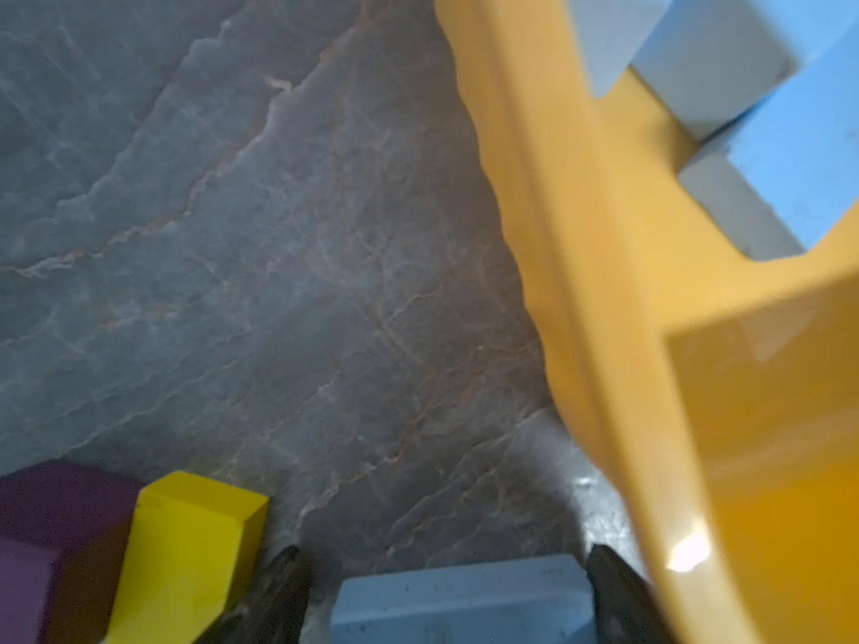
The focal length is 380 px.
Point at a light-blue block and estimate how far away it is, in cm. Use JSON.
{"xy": [503, 616], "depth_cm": 8.3}
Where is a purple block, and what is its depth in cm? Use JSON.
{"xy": [16, 546], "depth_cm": 6.7}
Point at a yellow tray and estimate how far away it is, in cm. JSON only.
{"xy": [773, 397], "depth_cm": 9.7}
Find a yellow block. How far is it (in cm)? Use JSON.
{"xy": [199, 521], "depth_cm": 8.4}
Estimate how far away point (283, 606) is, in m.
0.079
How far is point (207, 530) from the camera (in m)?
0.084
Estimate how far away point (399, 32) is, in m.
0.092
